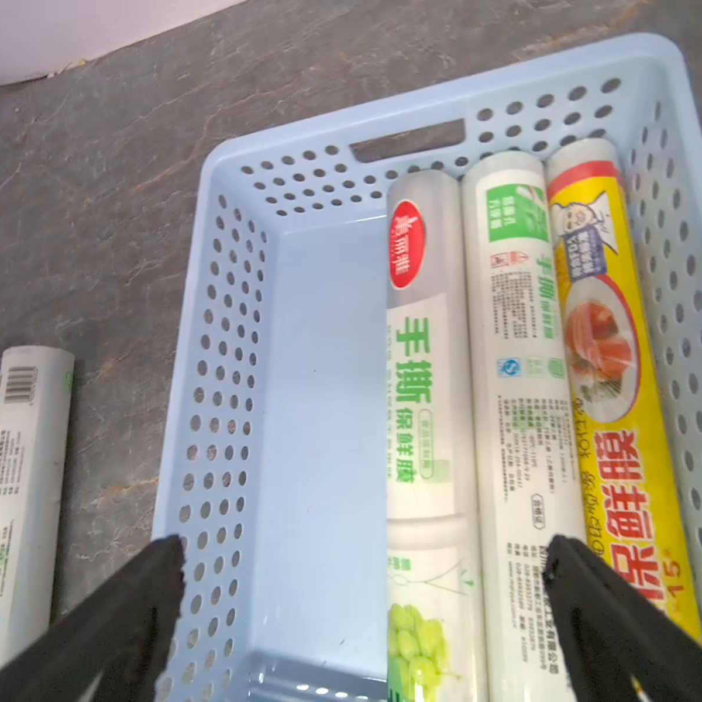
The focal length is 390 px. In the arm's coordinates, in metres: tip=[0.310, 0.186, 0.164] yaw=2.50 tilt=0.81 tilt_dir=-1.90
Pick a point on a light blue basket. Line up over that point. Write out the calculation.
Light blue basket: at (270, 501)
Spot straight below the gripper: (427, 521)
Gap right in the picture ≈ -0.112 m
Gap up in the picture ≈ 0.003 m
Picture right, in the arm's axes = (cos(yaw), sin(yaw)) = (cos(2.50), sin(2.50)) = (-0.801, 0.598)
Picture up, in the arm's axes = (-sin(yaw), cos(yaw)) = (-0.598, -0.801)
Move = gap right · picture right + gap up · picture up = -0.112 · (-0.801, 0.598) + 0.003 · (-0.598, -0.801) = (0.088, -0.069) m
New position = tip + move = (0.310, 0.186) + (0.088, -0.069) = (0.398, 0.117) m
Length of the move = √(0.088² + (-0.069)²) = 0.112 m
Lined up to begin with (within 0.02 m)? 0.112 ≥ 0.02, so no
